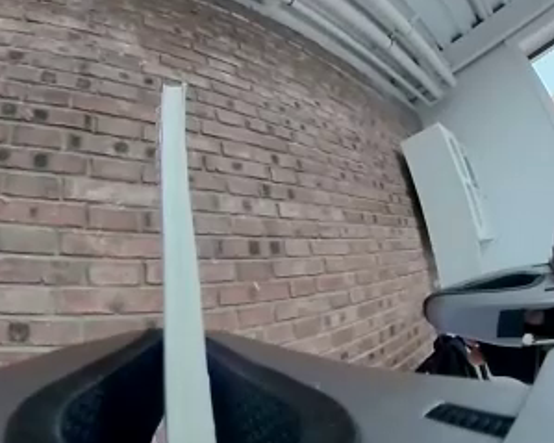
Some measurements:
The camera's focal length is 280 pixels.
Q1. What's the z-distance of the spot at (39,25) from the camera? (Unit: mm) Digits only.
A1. 464

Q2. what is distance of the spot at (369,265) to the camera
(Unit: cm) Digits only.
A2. 117.0

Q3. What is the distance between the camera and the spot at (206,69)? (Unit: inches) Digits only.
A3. 33.6

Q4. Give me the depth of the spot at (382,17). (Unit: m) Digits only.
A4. 1.536

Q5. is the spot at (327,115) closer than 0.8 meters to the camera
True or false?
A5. false

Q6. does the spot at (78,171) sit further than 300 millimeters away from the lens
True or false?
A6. true

